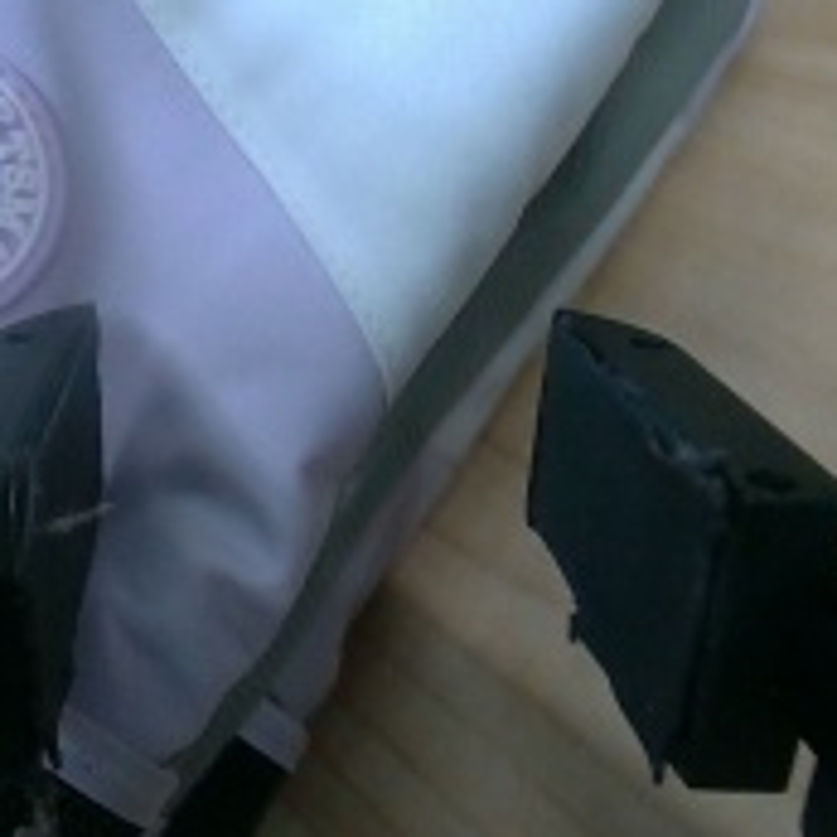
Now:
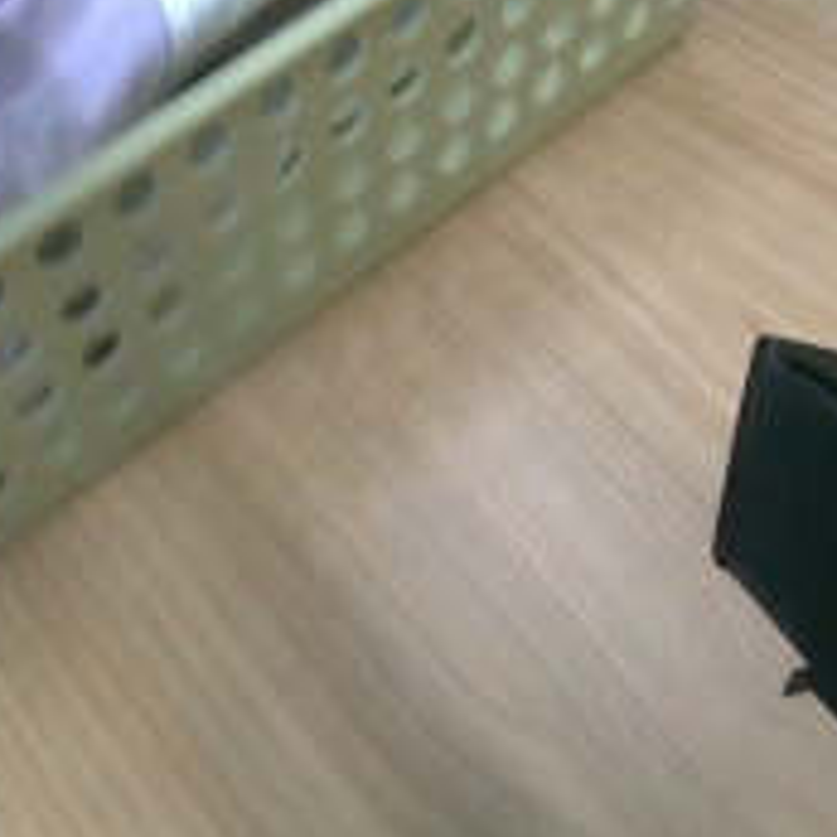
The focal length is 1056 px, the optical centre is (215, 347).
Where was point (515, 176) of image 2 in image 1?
out of view
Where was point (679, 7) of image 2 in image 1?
out of view
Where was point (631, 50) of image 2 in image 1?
out of view
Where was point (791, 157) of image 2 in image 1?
out of view
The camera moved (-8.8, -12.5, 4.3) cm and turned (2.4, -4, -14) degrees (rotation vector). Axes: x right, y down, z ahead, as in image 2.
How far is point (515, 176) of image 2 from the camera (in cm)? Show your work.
In image 1: out of view, so can't triangulate
Estimated depth ≈ 24.9 cm
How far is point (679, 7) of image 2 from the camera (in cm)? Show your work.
In image 1: out of view, so can't triangulate
Estimated depth ≈ 25.1 cm
